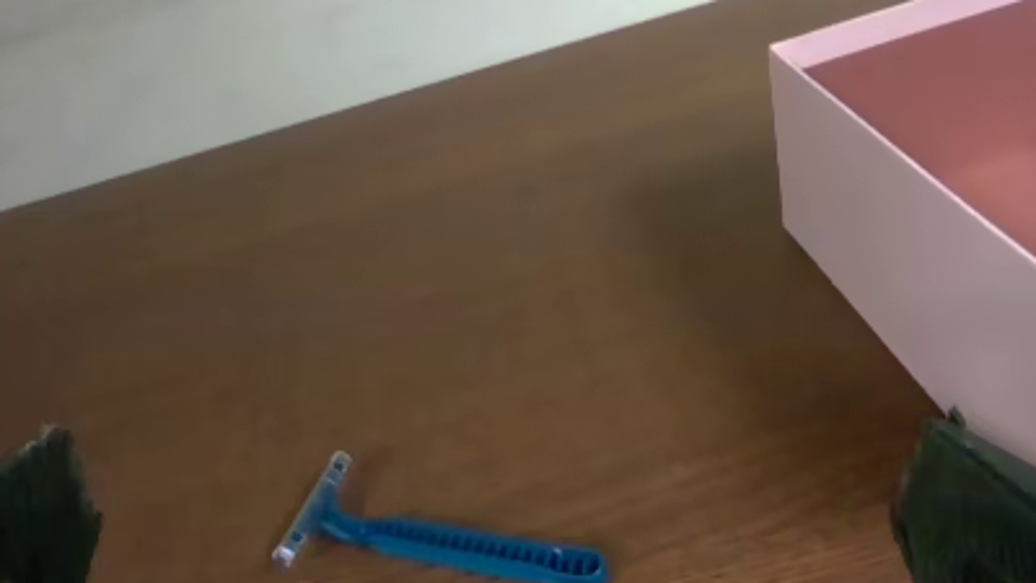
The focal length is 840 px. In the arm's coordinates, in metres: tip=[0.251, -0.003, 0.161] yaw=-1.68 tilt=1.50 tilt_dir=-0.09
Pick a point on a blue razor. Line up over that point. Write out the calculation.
Blue razor: pixel (508, 558)
Where the gripper would land: below the picture
Gap right in the picture ≈ -0.040 m
Gap up in the picture ≈ 0.108 m
Picture right, in the arm's axes = (cos(yaw), sin(yaw)) = (cos(-1.68), sin(-1.68)) = (-0.109, -0.994)
Picture up, in the arm's axes = (-sin(yaw), cos(yaw)) = (0.994, -0.109)
Move = gap right · picture right + gap up · picture up = -0.040 · (-0.109, -0.994) + 0.108 · (0.994, -0.109) = (0.112, 0.028) m
New position = tip + move = (0.251, -0.003) + (0.112, 0.028) = (0.363, 0.025) m
Length of the move = √(0.112² + 0.028²) = 0.115 m
Lined up before the move (within 0.02 m)? 0.115 ≥ 0.02, so no
